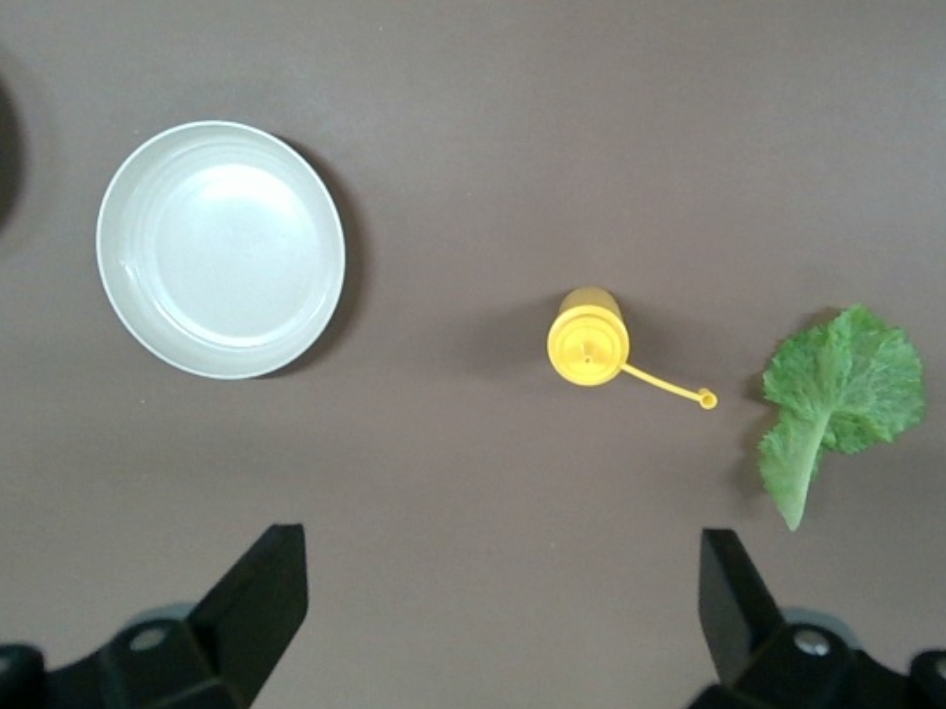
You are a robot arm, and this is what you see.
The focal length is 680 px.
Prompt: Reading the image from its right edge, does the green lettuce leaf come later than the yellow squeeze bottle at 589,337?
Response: No

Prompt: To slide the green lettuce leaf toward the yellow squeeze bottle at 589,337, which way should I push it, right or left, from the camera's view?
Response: Left

